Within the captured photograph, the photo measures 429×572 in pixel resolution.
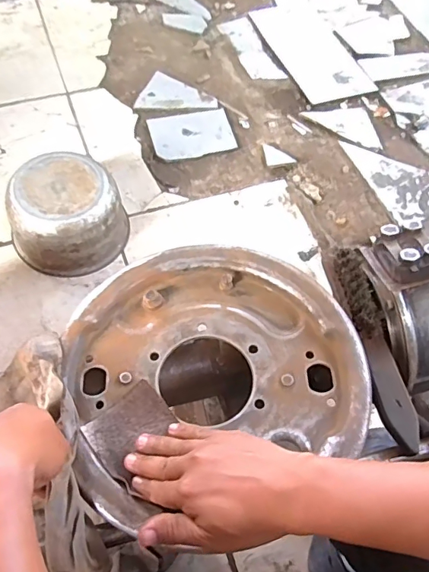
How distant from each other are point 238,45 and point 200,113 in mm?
295

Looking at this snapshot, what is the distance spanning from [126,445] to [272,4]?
1385mm

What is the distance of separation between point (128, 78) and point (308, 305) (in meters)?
0.952

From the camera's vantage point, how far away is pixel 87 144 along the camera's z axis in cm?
109.9

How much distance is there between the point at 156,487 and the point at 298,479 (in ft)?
0.427

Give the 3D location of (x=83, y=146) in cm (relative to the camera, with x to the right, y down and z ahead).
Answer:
(-29.9, -30.7, 109.3)

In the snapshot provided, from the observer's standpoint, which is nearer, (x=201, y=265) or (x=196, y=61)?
(x=201, y=265)

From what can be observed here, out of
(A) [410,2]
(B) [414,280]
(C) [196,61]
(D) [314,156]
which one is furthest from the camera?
(A) [410,2]

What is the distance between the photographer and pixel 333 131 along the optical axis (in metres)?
1.174

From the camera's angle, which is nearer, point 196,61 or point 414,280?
point 414,280

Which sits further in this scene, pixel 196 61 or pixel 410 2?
pixel 410 2

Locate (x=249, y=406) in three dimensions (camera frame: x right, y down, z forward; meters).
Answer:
(0.032, 0.115, 0.426)

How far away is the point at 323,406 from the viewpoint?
16.68 inches

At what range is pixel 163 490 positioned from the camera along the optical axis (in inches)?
14.46

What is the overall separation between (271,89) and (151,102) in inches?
12.26

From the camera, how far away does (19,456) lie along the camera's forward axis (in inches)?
11.13

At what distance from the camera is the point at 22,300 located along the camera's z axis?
0.877 meters

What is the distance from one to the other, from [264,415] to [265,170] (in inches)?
30.58

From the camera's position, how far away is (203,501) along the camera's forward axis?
316 mm

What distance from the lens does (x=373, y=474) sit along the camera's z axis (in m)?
0.298

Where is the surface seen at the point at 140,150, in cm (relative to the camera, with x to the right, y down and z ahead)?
(-17.0, -29.8, 109.5)

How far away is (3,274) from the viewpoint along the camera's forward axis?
90.0 cm

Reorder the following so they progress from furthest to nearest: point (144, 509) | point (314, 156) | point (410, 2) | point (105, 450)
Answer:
point (410, 2), point (314, 156), point (105, 450), point (144, 509)
